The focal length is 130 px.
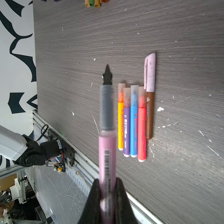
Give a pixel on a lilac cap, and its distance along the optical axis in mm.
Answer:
[150,75], 210 mm

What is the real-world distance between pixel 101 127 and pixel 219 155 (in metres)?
0.184

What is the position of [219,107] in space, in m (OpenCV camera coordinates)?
(0.140, -0.005, 0.168)

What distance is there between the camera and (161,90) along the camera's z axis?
0.213 metres

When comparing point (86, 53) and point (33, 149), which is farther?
point (33, 149)

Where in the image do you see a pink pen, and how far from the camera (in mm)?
(106,149), 76 mm

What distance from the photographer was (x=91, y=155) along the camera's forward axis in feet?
1.203

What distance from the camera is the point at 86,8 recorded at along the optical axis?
0.308 meters

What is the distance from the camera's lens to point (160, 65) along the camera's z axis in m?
0.209

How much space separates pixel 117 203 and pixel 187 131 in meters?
0.170

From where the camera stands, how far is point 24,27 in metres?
0.556

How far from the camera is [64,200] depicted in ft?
1.697

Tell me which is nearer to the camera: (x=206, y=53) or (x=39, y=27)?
(x=206, y=53)

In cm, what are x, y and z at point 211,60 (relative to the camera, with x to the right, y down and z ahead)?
(12.9, -6.3, 16.8)

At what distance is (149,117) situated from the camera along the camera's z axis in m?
0.221

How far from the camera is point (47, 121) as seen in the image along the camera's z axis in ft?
1.825

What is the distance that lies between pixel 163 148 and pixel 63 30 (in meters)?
0.415

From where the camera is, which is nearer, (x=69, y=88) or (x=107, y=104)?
(x=107, y=104)

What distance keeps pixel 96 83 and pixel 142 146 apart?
0.181 metres
